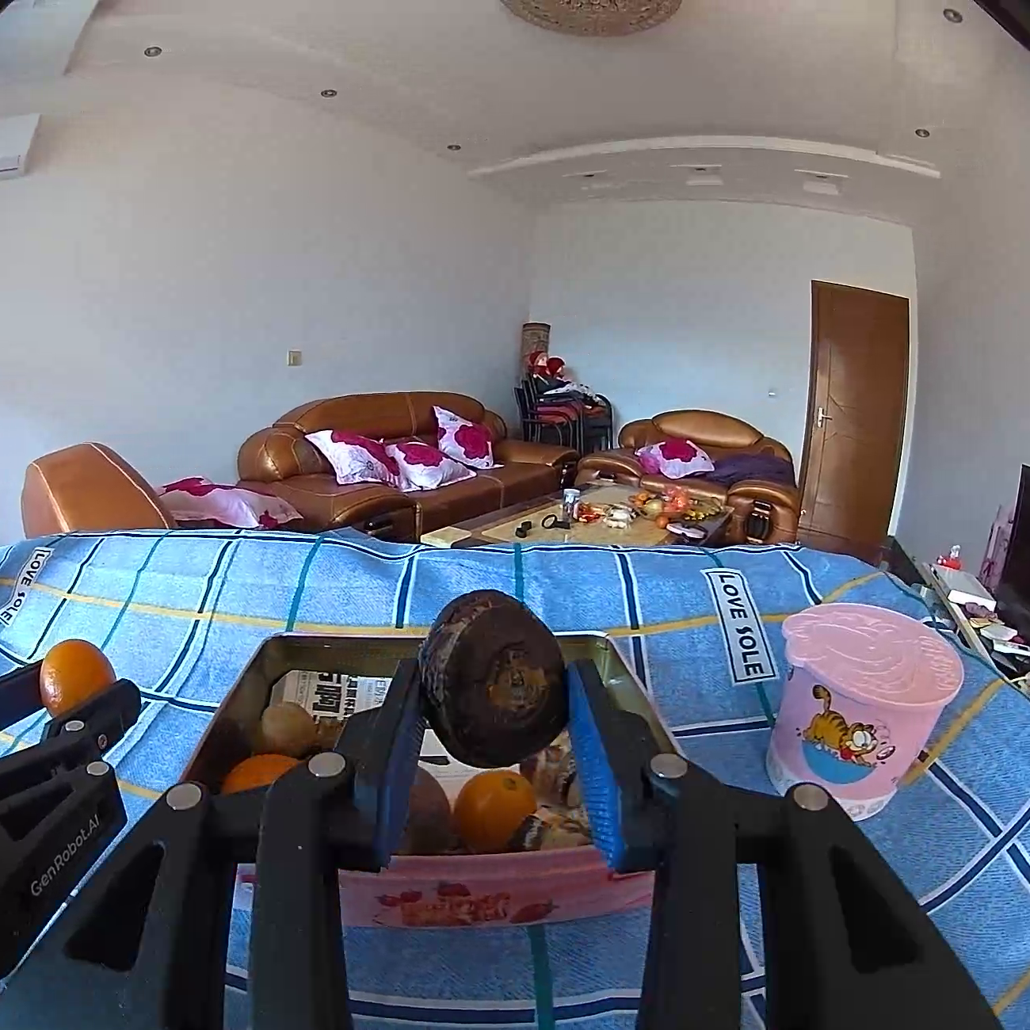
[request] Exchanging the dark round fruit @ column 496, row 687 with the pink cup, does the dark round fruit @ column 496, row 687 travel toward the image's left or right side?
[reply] right
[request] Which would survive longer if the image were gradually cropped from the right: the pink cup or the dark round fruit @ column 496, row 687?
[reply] the dark round fruit
